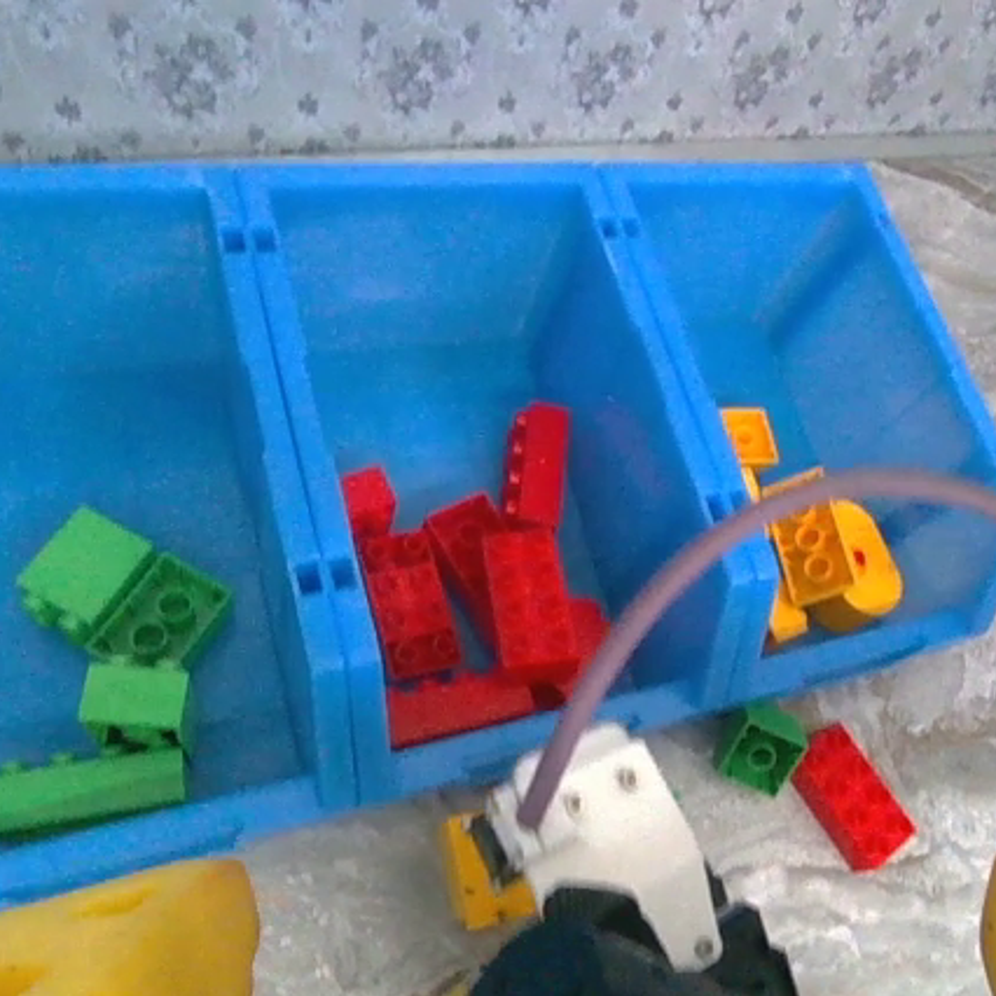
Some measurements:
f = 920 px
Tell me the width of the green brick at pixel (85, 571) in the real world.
4.5 cm
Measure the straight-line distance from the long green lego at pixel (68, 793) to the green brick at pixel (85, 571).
8.3 cm
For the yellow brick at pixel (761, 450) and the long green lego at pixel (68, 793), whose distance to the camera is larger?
the yellow brick
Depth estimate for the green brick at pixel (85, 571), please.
34.4 cm
